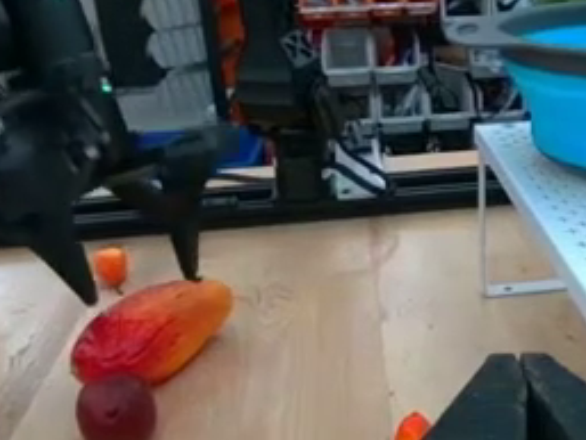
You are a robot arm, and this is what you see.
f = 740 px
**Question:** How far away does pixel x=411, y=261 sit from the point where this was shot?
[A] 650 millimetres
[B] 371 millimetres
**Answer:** [A] 650 millimetres

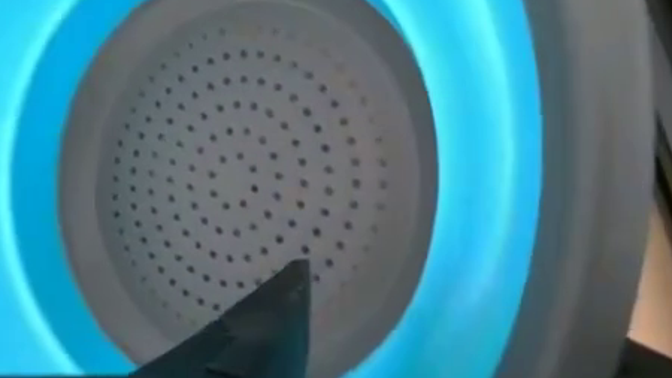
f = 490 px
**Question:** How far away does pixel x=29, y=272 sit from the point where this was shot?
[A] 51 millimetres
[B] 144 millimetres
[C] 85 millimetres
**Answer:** [B] 144 millimetres

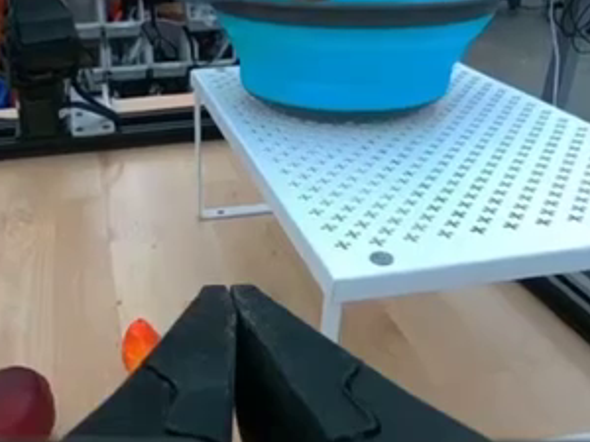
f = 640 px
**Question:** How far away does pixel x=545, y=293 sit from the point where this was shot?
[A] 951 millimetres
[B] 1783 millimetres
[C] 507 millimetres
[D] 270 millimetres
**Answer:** [C] 507 millimetres

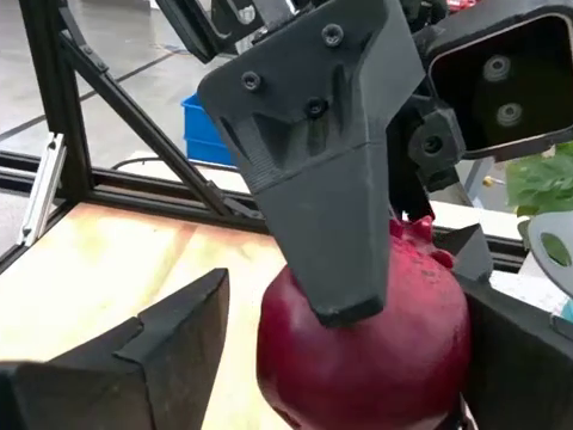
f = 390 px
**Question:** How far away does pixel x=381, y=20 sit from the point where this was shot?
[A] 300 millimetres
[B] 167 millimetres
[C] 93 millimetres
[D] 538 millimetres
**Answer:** [C] 93 millimetres

